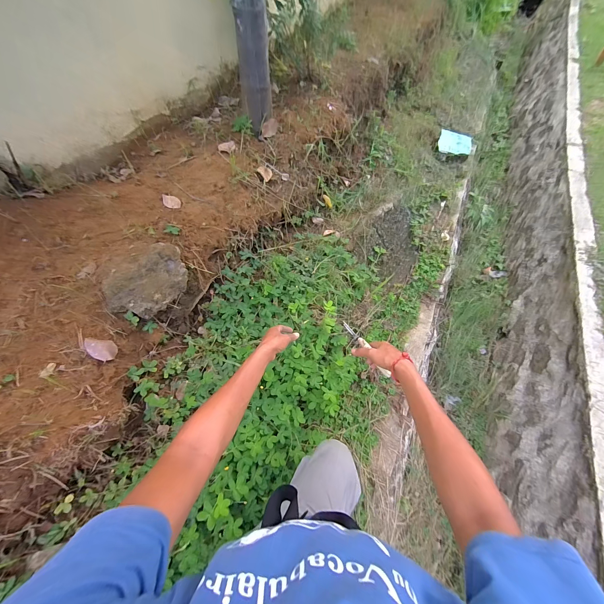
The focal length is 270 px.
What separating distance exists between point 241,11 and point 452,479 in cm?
137.8

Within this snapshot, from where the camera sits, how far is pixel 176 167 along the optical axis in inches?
43.94

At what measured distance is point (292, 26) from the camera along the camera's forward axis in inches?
54.45

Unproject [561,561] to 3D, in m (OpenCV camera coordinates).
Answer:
(0.230, 0.230, 0.237)

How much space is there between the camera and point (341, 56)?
1.777 meters

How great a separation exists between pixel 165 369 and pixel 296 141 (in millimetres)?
1177

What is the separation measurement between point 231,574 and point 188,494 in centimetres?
11.8

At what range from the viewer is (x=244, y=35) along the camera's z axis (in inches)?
37.76

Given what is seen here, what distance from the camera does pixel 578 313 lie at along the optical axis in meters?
2.006

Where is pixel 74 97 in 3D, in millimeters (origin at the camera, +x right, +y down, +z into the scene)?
(-863, -777, 1017)

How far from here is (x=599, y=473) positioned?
4.842 ft

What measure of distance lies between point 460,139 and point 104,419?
287.7 cm

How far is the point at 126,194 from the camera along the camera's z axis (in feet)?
3.290

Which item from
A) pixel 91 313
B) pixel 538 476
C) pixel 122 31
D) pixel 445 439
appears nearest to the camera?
pixel 445 439

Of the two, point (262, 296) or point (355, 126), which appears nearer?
point (262, 296)

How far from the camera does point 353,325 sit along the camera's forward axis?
1344 mm

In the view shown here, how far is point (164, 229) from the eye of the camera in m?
0.960

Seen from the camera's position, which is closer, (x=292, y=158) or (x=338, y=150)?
(x=292, y=158)

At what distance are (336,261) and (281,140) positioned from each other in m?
0.642

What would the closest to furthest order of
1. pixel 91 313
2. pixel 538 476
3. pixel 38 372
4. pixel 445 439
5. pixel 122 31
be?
pixel 445 439, pixel 38 372, pixel 91 313, pixel 122 31, pixel 538 476

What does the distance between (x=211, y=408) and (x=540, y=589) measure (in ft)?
1.315

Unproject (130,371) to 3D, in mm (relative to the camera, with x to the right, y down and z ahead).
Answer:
(-526, 214, 821)

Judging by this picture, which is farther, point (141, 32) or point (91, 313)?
point (141, 32)
